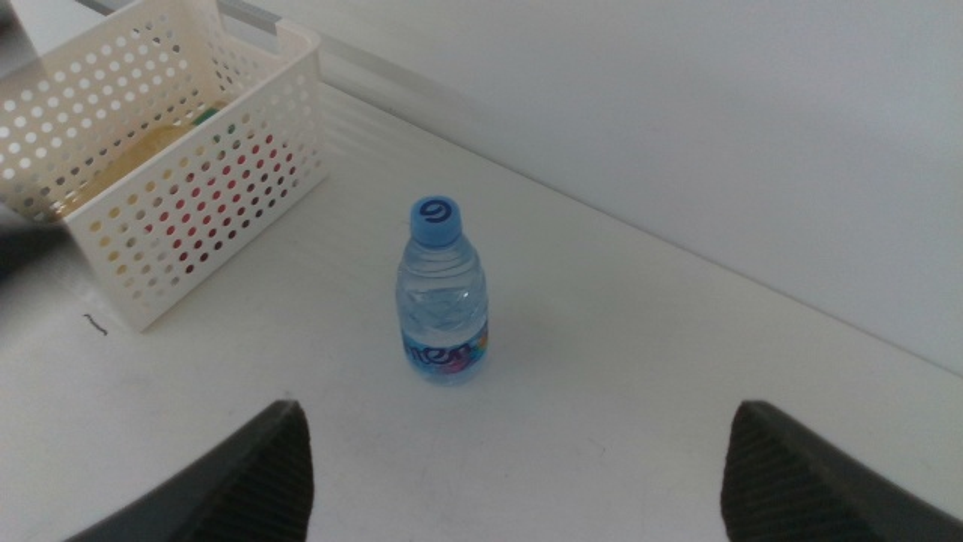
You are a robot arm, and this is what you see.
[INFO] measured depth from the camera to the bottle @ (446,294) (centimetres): 45
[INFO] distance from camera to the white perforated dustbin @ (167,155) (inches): 19
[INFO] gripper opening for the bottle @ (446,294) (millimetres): 61
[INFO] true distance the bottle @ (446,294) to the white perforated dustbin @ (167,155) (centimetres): 22
